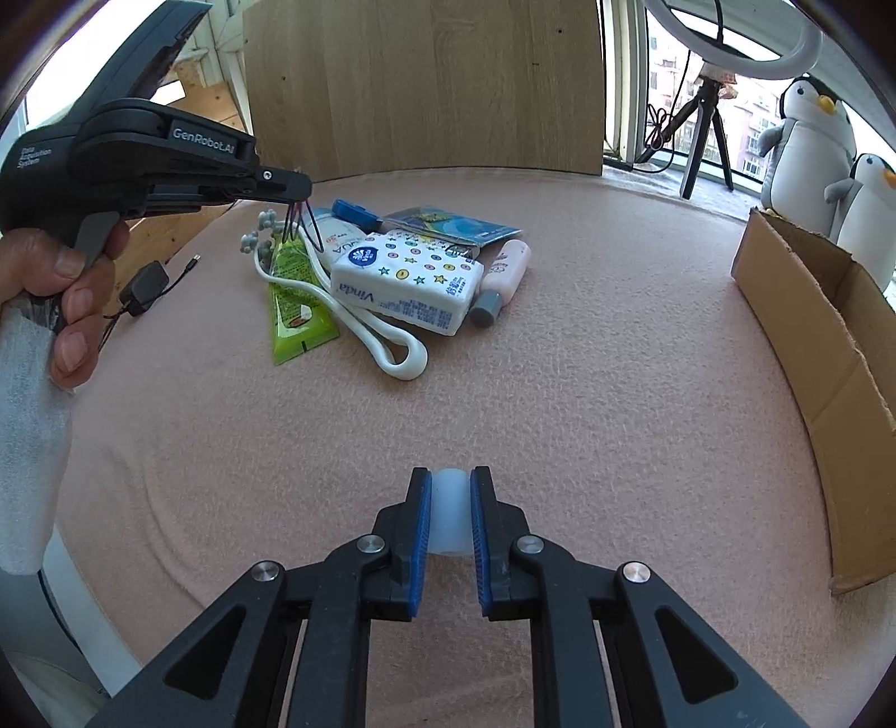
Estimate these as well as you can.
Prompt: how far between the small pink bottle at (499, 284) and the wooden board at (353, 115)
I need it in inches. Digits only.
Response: 16

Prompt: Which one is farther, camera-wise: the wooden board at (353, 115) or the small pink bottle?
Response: wooden board

